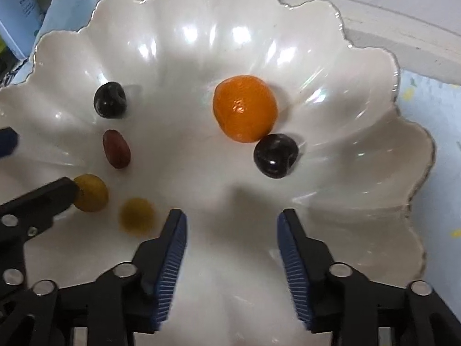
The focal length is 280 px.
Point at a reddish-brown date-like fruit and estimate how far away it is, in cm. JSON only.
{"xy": [116, 149], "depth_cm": 18.6}
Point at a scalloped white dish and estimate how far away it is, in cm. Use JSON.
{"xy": [389, 118], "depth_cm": 14.8}
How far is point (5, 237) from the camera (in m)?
0.077
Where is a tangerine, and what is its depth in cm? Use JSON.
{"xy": [246, 109], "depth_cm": 17.2}
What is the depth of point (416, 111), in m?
0.205
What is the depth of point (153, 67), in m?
0.232
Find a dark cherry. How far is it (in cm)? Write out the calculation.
Pixel: (275, 156)
Edges: (263, 174), (287, 136)
Apparent span = √((287 - 263)² + (174 - 136)²) = 45 px
Actual span ≈ 2.8 cm
Depth = focal length · actual span / apparent span = 280 · 2.8 / 45 = 17.4 cm
